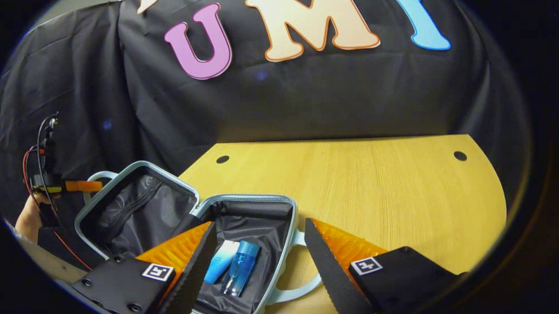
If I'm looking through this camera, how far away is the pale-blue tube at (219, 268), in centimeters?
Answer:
approx. 27.2 cm
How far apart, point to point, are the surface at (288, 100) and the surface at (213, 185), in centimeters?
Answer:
approx. 40.7 cm
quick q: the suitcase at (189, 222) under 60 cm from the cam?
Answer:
yes
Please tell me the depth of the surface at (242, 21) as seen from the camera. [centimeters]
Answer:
approx. 41.9 cm
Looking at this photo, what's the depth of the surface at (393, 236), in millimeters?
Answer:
approx. 287 mm
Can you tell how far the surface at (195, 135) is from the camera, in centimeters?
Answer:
approx. 76.9 cm
